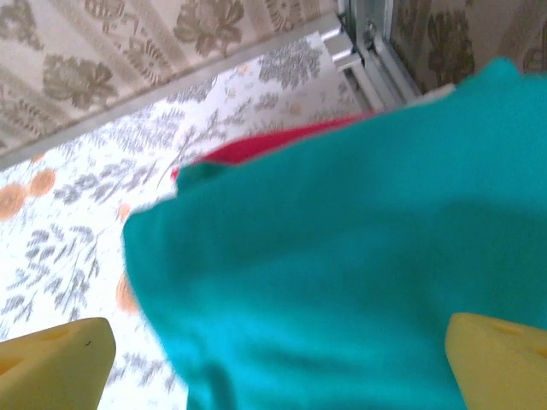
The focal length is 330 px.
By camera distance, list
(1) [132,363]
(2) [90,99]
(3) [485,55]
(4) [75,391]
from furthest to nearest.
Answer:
1. (2) [90,99]
2. (1) [132,363]
3. (3) [485,55]
4. (4) [75,391]

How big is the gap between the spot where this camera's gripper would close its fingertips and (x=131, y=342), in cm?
20.0

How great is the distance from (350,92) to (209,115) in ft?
0.41

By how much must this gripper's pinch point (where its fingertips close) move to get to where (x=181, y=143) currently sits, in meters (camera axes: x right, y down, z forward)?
(-0.086, -0.090, 0.205)

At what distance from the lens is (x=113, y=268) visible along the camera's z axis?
271mm

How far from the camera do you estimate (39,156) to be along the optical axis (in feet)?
1.10

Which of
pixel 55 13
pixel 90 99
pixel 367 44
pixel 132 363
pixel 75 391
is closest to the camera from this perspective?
pixel 75 391

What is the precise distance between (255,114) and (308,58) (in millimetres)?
71

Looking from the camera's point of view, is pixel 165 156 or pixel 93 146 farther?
pixel 93 146

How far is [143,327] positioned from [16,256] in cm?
15.1

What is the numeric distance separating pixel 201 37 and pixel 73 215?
205 mm

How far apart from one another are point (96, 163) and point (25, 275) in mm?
115

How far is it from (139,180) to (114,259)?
2.79 inches

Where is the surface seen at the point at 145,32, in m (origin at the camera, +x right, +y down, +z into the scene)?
(-0.118, -0.155, 0.298)

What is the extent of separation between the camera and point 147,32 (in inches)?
11.75

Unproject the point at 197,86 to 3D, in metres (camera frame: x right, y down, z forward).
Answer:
(-0.074, -0.112, 0.315)

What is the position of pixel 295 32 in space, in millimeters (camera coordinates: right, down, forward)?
(19, -171, 329)

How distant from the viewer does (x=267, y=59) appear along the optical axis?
1.012 feet

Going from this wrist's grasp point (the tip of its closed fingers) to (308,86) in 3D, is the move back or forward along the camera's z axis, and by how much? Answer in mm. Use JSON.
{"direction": "forward", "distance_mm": 194}

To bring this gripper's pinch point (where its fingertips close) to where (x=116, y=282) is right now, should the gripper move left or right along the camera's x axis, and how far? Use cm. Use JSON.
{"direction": "left", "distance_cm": 12.9}

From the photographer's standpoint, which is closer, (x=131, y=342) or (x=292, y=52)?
(x=131, y=342)

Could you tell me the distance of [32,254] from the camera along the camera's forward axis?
29.5cm

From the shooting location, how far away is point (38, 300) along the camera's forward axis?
27.8 centimetres

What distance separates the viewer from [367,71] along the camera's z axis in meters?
0.30

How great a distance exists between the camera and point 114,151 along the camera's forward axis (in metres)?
0.31

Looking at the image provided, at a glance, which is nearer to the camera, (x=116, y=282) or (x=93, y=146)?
(x=116, y=282)

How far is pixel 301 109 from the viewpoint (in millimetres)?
281
